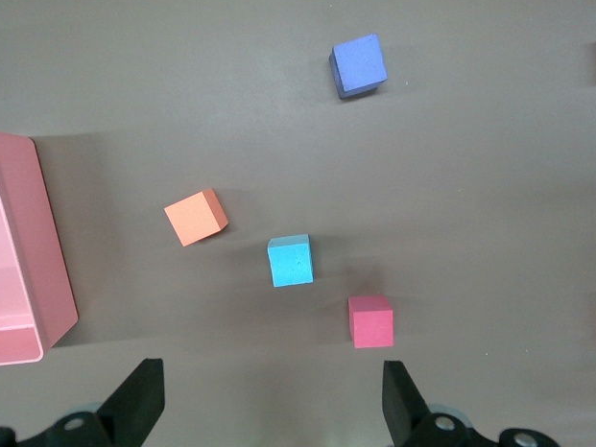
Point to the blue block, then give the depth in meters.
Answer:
(290,261), 0.524 meters

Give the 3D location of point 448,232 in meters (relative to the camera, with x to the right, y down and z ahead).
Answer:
(0.237, 0.014, 0.582)

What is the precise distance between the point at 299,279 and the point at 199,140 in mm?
255

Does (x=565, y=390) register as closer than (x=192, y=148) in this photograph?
No

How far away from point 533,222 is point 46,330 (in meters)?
0.748

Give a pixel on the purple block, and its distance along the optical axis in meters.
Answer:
(358, 65), 0.482 meters

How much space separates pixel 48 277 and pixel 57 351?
0.162m

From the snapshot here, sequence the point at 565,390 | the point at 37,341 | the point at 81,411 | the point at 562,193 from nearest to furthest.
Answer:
the point at 81,411, the point at 37,341, the point at 562,193, the point at 565,390

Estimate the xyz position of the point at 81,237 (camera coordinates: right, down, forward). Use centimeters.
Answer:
(-34.3, 2.2, 58.5)

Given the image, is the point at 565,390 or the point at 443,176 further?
the point at 565,390

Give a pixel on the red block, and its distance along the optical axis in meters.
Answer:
[369, 321], 0.548 meters

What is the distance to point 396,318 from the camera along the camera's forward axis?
2.003 feet

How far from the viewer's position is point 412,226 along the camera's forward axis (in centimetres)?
58.1

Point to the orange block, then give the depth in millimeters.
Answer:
(196,218), 516 millimeters

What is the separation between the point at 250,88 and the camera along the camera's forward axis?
0.542 m

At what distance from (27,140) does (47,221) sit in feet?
0.394

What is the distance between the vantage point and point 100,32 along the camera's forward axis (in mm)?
527

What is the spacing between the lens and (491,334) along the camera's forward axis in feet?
2.020

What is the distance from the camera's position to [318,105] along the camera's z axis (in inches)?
21.51

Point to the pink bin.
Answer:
[32,244]

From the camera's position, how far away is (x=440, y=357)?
624 millimetres

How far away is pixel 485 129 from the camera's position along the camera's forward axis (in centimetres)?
55.2
